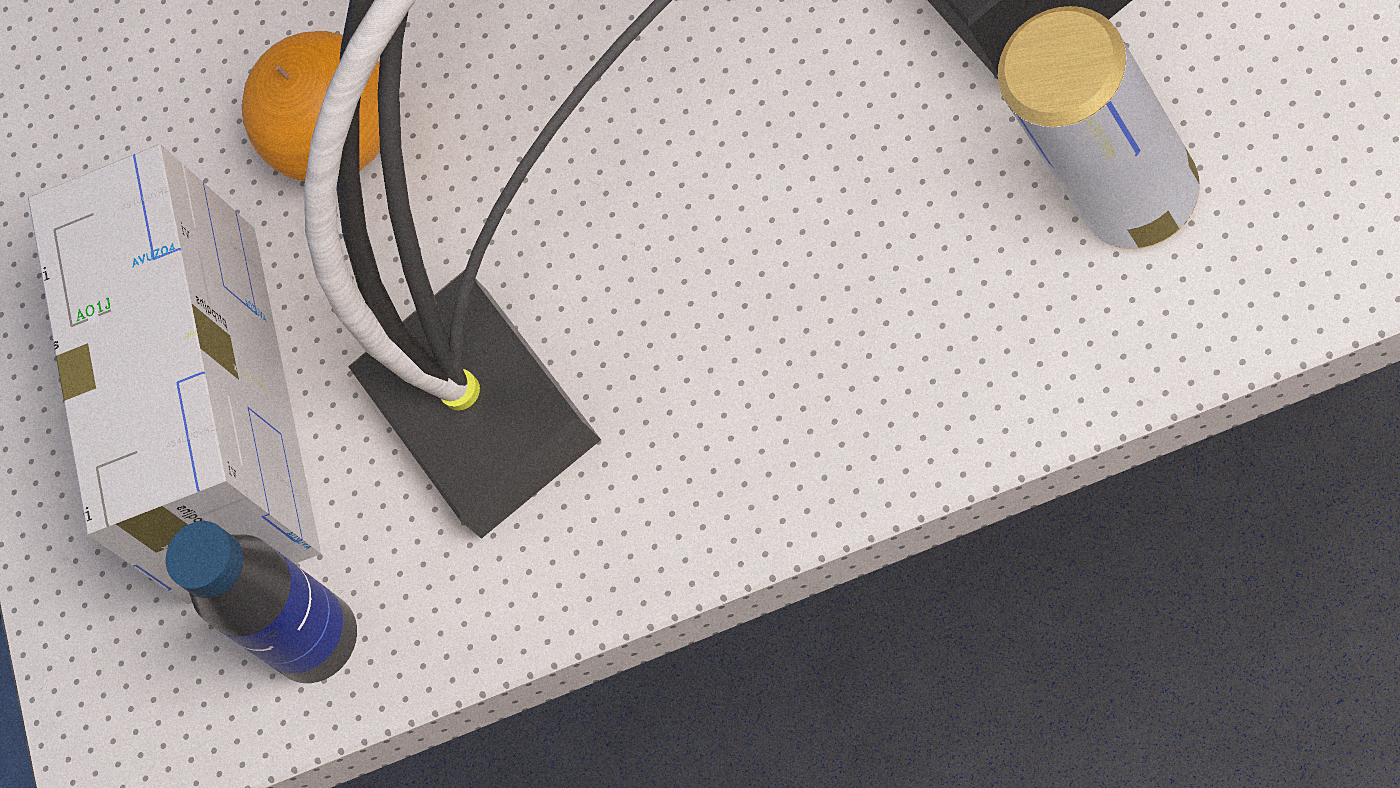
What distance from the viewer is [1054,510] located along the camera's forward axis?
2558 millimetres

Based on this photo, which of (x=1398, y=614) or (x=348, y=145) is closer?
(x=348, y=145)

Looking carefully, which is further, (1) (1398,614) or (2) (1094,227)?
(1) (1398,614)

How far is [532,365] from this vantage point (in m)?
1.773

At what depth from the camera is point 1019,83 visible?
1617 millimetres

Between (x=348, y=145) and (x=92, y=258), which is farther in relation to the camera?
(x=92, y=258)

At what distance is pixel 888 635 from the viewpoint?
2.566 m

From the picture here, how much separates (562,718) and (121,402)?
908mm

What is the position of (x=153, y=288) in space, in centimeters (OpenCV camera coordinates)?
(-24.0, -4.6, 177.2)

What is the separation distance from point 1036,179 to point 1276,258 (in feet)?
0.381

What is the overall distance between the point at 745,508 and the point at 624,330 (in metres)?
0.108

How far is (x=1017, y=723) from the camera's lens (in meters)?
2.514

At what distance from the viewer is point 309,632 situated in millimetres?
1749

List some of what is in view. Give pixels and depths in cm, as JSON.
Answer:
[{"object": "bottle", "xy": [263, 601], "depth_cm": 171.2}, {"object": "can", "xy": [1099, 126], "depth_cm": 161.6}]

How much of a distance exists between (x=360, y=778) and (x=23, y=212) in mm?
808

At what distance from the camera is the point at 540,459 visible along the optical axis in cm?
176.1

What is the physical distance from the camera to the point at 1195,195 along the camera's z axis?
171.3 cm

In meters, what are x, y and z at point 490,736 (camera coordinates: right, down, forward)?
(-0.137, 0.224, 2.639)
